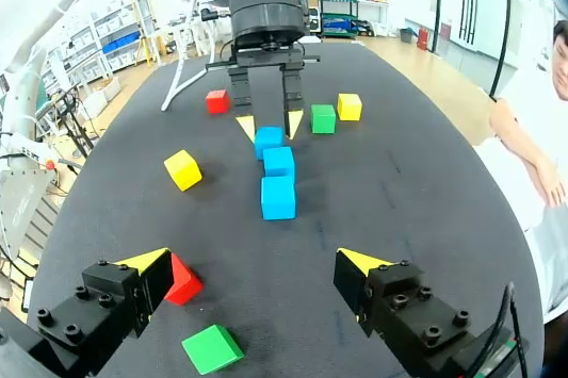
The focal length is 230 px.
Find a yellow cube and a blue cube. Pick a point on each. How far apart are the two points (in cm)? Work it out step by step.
Yellow cube: at (182, 167), depth ≈ 23.9 cm
Blue cube: at (277, 189), depth ≈ 20.3 cm
Offset across the image ≈ 10.3 cm
Depth offset = 23.9 - 20.3 = 3.6 cm
Straight-line distance = √(offset across the image² + depth offset²) = √(10.3² + 3.6²) = 10.9 cm
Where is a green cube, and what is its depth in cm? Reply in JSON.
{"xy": [324, 116], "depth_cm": 27.9}
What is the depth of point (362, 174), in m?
0.241
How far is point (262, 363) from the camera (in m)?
0.125
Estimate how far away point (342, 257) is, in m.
0.095
